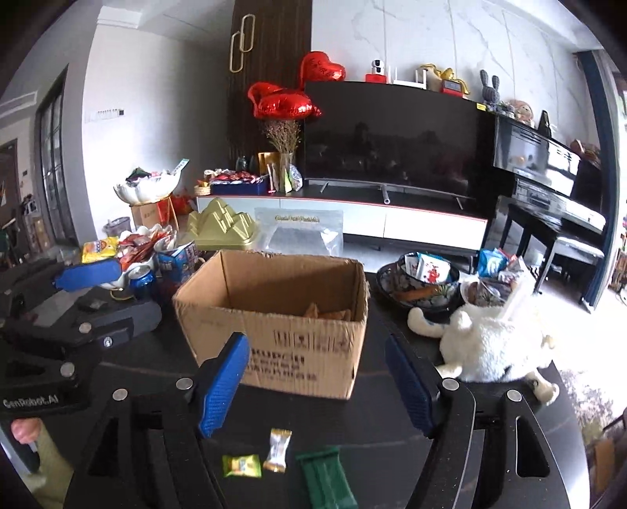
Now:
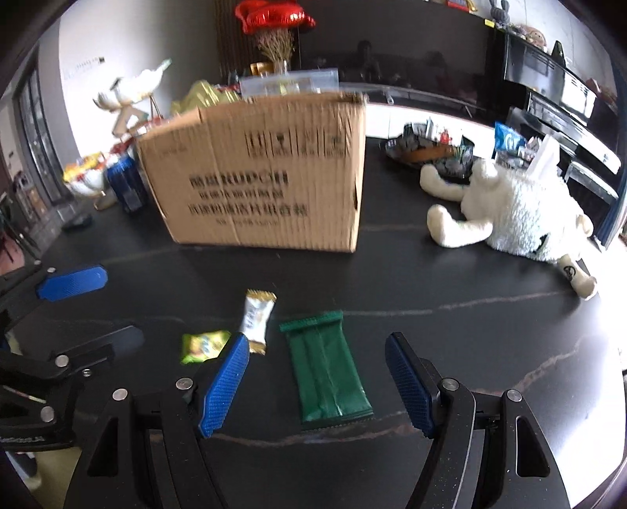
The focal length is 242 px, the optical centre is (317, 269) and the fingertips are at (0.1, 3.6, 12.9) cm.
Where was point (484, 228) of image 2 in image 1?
[455, 371]
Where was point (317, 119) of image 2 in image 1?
[330, 331]
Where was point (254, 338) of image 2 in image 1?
[277, 462]
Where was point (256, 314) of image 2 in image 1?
[278, 446]
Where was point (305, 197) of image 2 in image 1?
[316, 371]
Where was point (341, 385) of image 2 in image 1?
[338, 494]
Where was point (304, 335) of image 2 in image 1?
[313, 462]
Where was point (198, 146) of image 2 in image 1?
[233, 327]
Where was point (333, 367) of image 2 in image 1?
[333, 482]
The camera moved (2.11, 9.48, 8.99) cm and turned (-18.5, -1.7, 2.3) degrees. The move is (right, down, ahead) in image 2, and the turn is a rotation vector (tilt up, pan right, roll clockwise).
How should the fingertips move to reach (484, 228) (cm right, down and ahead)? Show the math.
Match in image 1: (455, 371)
Lens distortion: too large to triangulate
Estimated depth ≈ 24.1 cm
Right of the camera ≈ 20.5 cm
Down from the camera ≈ -5.1 cm
From the fingertips = (right, down, depth) - fingertips = (20.5, -5.1, 24.1) - (0.1, 3.6, 12.9) = (20.4, -8.7, 11.2) cm
Between the fingers? no
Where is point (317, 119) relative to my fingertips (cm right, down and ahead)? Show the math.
Match in image 1: (330, 331)
Lens distortion: too large to triangulate
Estimated depth ≈ 15.5 cm
Right of the camera ≈ 0.0 cm
Down from the camera ≈ -11.2 cm
From the fingertips = (right, down, depth) - fingertips = (0.0, -11.2, 15.5) - (0.1, 3.6, 12.9) = (-0.1, -14.8, 2.6) cm
Between the fingers? no
